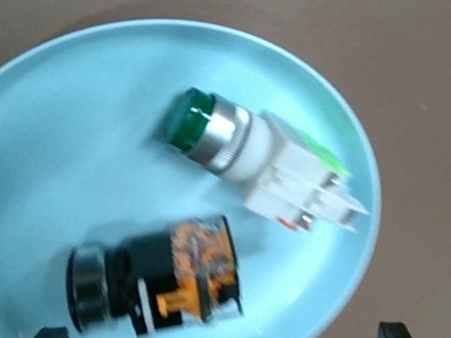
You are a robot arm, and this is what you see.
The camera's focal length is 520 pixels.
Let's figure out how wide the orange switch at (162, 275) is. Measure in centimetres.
Probably around 3.9 cm.
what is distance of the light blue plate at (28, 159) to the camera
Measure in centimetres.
Estimated at 20.1 cm.
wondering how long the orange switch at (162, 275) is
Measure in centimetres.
6.7 cm or so.
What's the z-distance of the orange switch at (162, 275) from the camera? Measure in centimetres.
20.5 cm or so.
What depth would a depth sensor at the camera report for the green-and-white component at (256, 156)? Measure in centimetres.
Maybe 19.4 cm.
